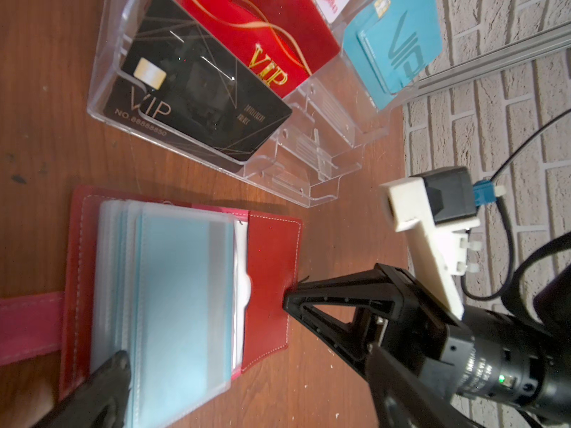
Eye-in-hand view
<question>For a viewer looking at a mirror reflection of this photo, which item sits on the right-hand side, the teal credit card at (393, 36) or the red VIP card at (278, 36)?</question>
<answer>the red VIP card</answer>
<question>Someone meant to say 'the left one' of the teal credit card at (393, 36) and the black card at (197, 90), as the camera sees them, but said 'the right one' by mistake. Which did they intend, the teal credit card at (393, 36) or the black card at (197, 90)?</question>
<answer>the black card</answer>
